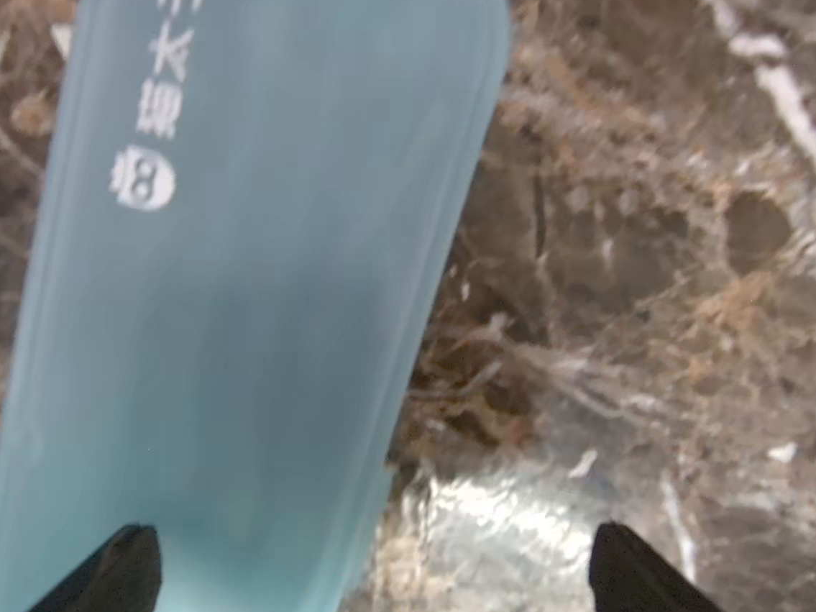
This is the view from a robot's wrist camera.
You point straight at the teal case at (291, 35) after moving 17 millimeters to the left and 84 millimeters up.
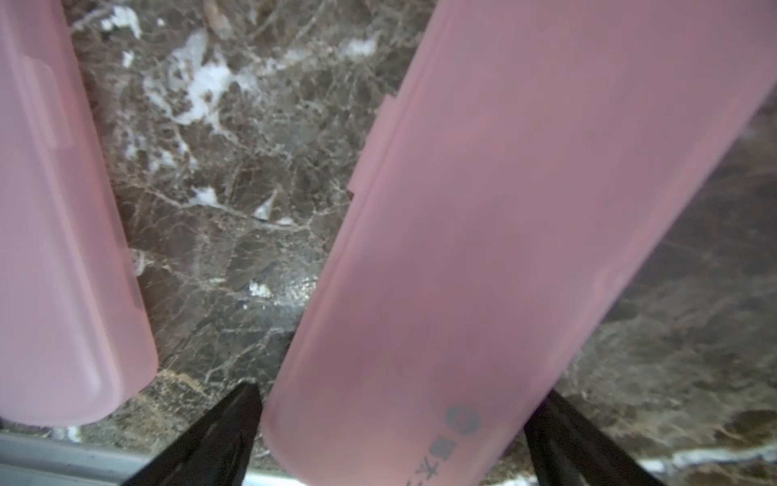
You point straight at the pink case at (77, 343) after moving 113 millimeters to the left and 14 millimeters up.
